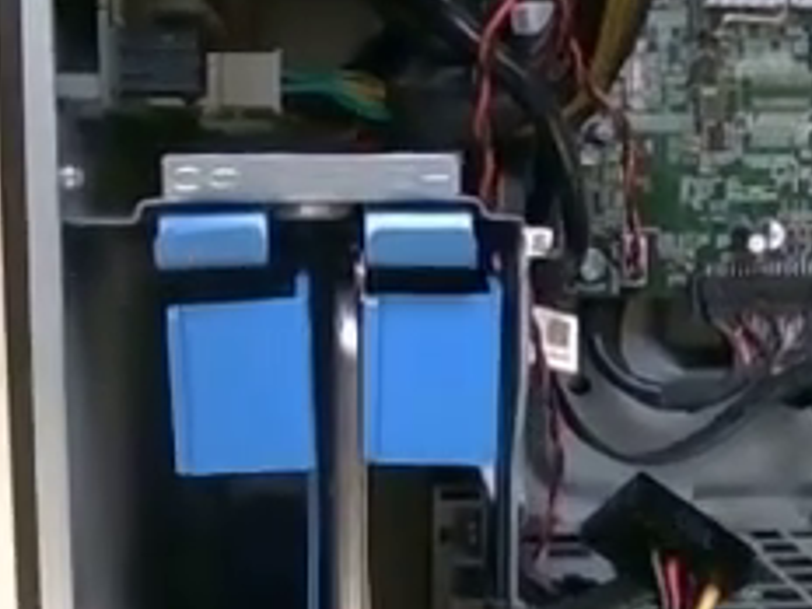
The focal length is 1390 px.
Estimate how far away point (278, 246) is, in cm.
21.0
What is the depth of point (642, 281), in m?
0.345
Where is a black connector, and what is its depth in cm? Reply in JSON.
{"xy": [642, 523], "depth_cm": 21.3}
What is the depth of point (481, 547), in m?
0.219
